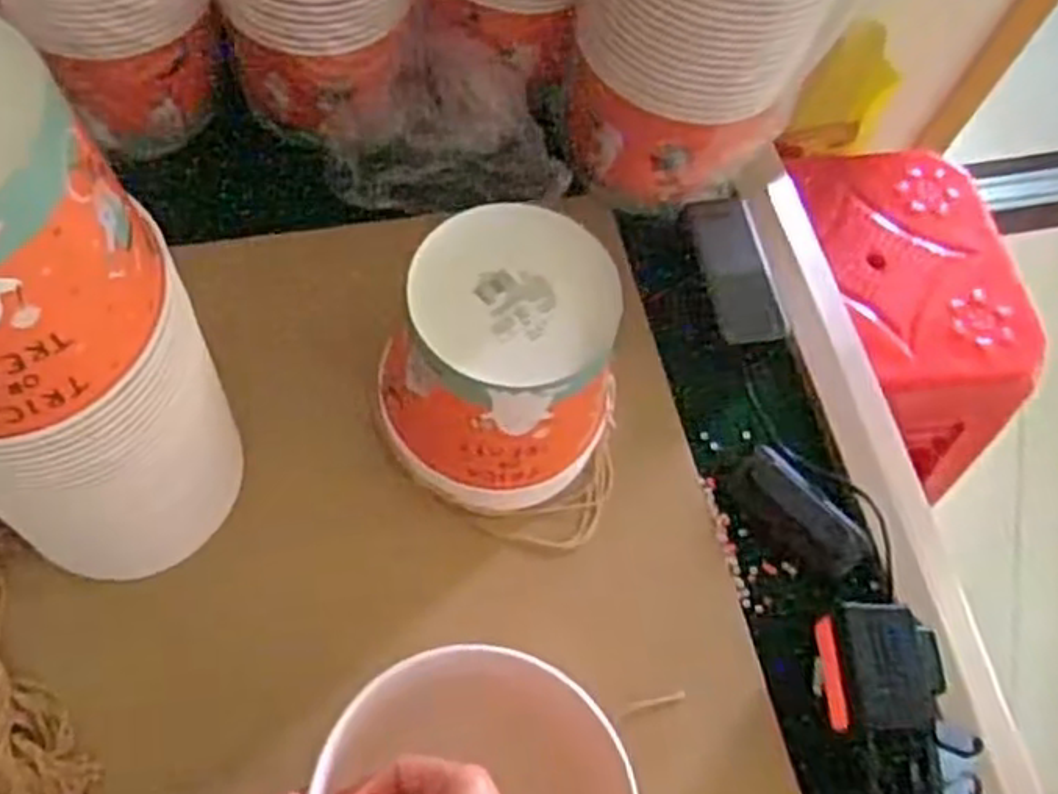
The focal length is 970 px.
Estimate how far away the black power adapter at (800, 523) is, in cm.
68.5
